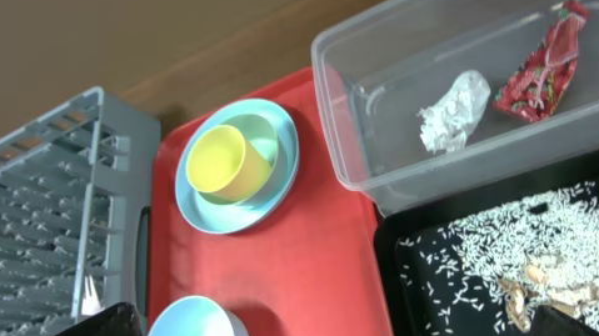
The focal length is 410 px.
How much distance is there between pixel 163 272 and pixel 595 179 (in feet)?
1.595

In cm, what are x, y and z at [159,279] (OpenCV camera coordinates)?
(-17.3, 13.9, 51.9)

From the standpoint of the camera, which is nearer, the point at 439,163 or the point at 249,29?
the point at 439,163

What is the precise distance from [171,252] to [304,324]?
0.699ft

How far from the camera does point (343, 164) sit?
0.353 m

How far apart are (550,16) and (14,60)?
0.758m

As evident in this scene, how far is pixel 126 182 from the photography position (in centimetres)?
55.1

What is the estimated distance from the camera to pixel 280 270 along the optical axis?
44.8cm

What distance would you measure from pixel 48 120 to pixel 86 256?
0.278 m

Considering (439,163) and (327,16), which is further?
(327,16)

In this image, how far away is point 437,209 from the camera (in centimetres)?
36.7

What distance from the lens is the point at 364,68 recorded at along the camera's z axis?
0.464m

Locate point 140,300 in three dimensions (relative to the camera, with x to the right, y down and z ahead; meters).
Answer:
(-0.189, 0.159, 0.500)

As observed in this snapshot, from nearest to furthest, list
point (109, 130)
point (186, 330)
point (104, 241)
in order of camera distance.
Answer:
point (186, 330) < point (104, 241) < point (109, 130)

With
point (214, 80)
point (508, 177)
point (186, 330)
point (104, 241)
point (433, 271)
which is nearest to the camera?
point (508, 177)

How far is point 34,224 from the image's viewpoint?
0.653 metres

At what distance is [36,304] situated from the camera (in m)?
0.551

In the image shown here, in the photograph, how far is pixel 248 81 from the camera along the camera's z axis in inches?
23.77

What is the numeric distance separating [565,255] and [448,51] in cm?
25.1

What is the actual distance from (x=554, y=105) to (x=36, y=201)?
0.699 meters

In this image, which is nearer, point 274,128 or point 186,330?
point 186,330

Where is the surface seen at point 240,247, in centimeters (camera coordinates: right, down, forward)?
(-6.8, 9.5, 48.6)

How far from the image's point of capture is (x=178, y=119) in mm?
644
